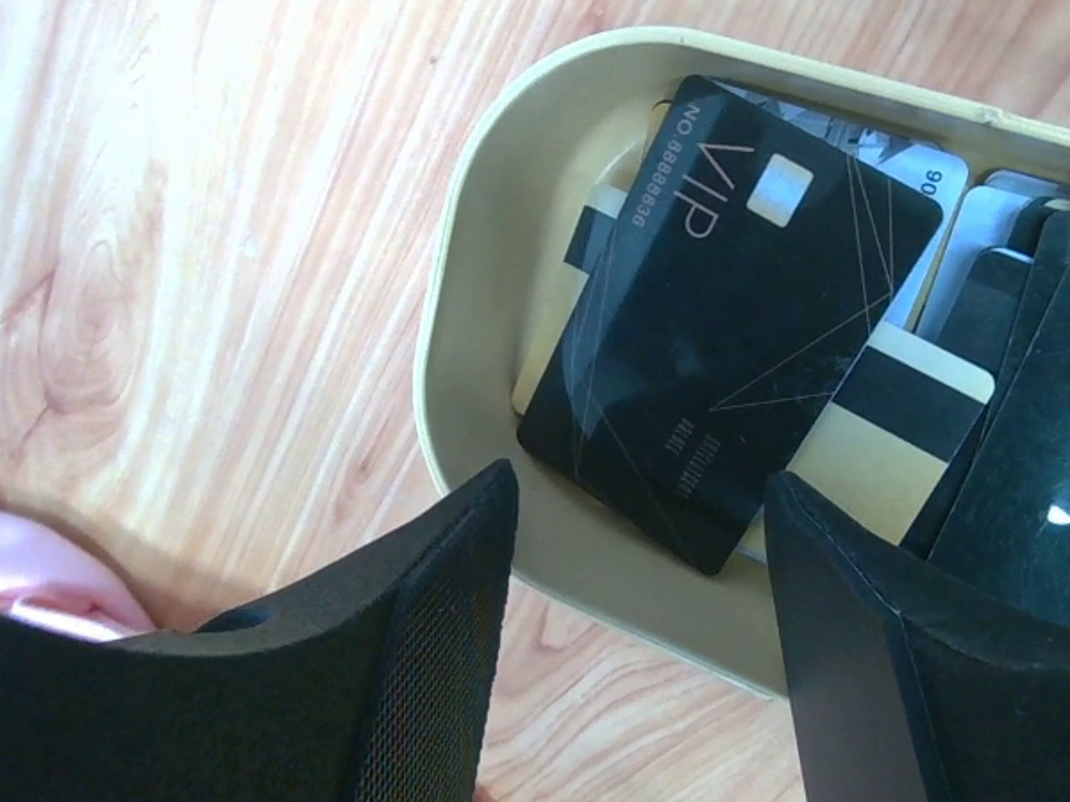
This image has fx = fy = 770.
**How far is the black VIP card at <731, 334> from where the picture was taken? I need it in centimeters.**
14.6 centimeters

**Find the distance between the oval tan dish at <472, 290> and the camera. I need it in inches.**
6.2 inches

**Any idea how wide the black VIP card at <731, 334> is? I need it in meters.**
0.059 meters

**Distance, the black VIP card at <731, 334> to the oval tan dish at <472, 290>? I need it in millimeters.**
53 millimeters

